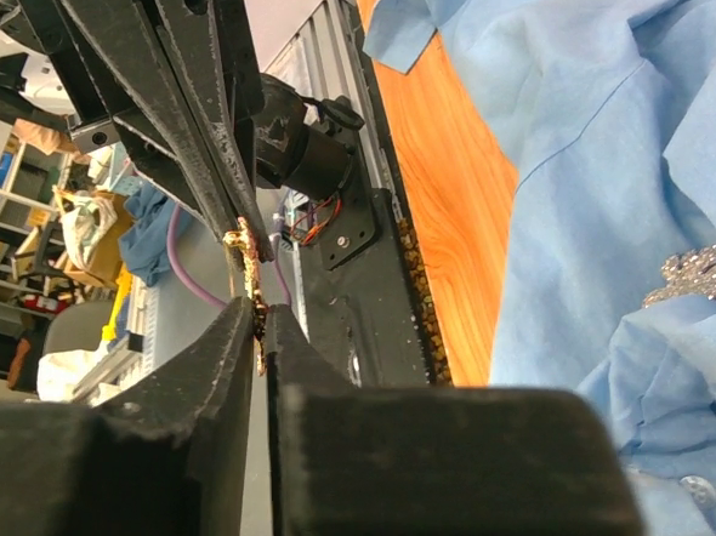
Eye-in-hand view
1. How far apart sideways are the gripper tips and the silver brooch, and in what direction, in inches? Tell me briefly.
From here, 7 in right.
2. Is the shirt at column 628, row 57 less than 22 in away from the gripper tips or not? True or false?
true
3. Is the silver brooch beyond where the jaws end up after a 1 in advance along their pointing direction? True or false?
true
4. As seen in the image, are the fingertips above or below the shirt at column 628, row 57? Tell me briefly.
The fingertips appear below the shirt at column 628, row 57 in the image.
